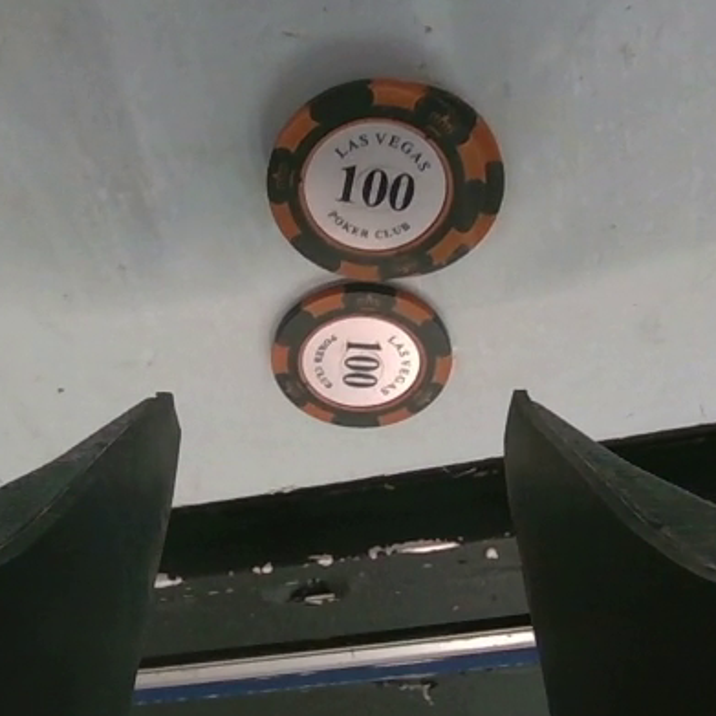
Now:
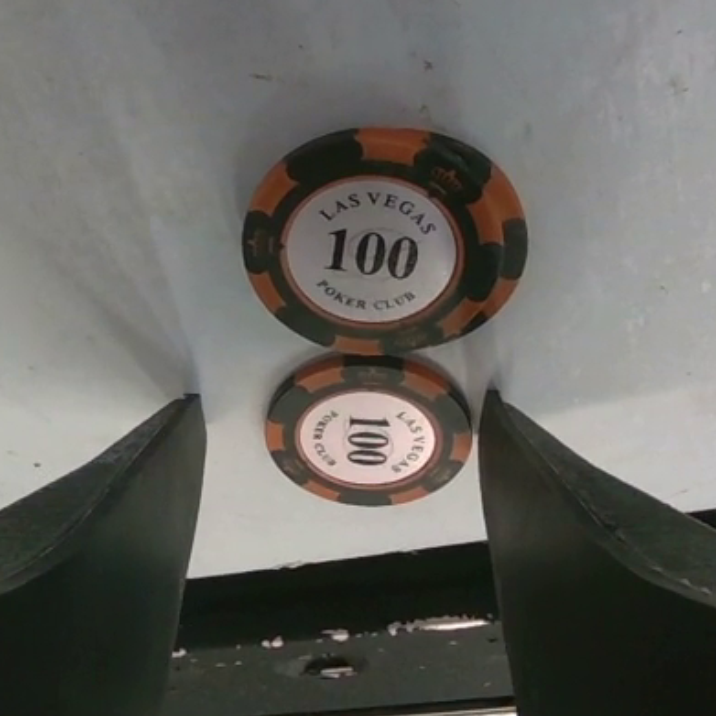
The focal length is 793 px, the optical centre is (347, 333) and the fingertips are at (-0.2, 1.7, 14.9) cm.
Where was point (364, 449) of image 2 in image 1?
[357, 372]
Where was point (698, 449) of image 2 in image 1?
[642, 375]
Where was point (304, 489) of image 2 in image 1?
[303, 411]
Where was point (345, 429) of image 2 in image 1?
[342, 353]
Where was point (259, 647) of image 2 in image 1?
[250, 573]
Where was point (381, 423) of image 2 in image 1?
[374, 347]
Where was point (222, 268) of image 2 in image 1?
[246, 200]
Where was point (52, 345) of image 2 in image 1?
[86, 273]
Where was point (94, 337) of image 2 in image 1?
[125, 267]
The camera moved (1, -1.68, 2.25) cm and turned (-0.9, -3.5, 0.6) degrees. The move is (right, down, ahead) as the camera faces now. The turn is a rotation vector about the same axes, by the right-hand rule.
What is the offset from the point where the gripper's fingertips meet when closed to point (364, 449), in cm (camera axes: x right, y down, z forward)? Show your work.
In image 1: (357, 372)
Lens distortion: small
With the camera's turn undone = (357, 372) rotated by (0.9, 3.5, -0.6) degrees = (406, 359)
Disparity in y = 359 - 449 = -90 px
Pixels from centre = 359 - 333 = 26 px
Depth = (focal length * move down - pixels from centre * move ahead) / disparity = (793 * (-1.68) - 26 * 2.25) / (-90) = (-1332.24 - 58.5) / (-90) = -1390.74 / (-90) = 15.5 cm
Right of the camera = (x - centre x) * depth / focal length = (364 - 347) * 15.5 / 793 = 0.3 cm
Down from the camera = (y - centre y) * depth / focal length = (449 - 333) * 15.5 / 793 = 2.3 cm
From the fingertips = (right, down, depth) - fingertips = (0.3, 2.3, 15.5) - (-0.2, 1.7, 14.9) = (0.5, 0.6, 0.6) cm
If I closed now, would that point be between the fingertips? yes
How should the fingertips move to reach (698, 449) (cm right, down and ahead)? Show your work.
In image 1: (642, 375)
Lens distortion: small
With the camera's turn undone = (642, 375) rotated by (0.9, 3.5, -0.6) degrees = (699, 360)
Disparity in y = 360 - 449 = -89 px
Pixels from centre = 360 - 333 = 27 px
Depth = (focal length * move down - pixels from centre * move ahead) / disparity = (793 * (-1.68) - 27 * 2.25) / (-89) = (-1332.24 - 60.75) / (-89) = -1392.99 / (-89) = 15.7 cm
Right of the camera = (x - centre x) * depth / focal length = (698 - 347) * 15.7 / 793 = 6.9 cm
Down from the camera = (y - centre y) * depth / focal length = (449 - 333) * 15.7 / 793 = 2.3 cm
From the fingertips = (right, down, depth) - fingertips = (6.9, 2.3, 15.7) - (-0.2, 1.7, 14.9) = (7.1, 0.6, 0.8) cm
If I closed now, would that point be between the fingertips? no
